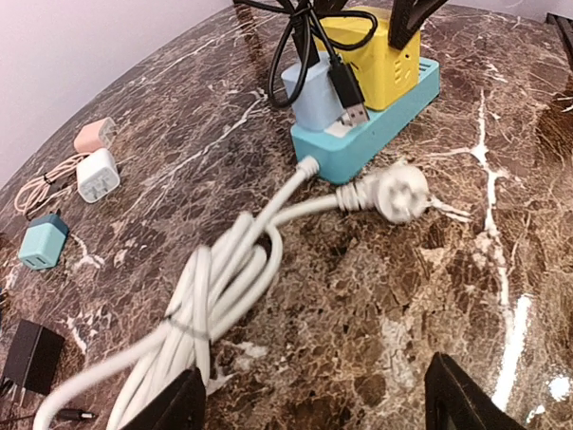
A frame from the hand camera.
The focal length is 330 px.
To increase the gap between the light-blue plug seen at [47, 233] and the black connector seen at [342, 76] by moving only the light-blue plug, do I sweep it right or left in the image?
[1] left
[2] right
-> 1
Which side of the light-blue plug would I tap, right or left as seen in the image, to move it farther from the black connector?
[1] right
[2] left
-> 1
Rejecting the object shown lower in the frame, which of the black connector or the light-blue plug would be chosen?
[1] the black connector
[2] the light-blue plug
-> 1
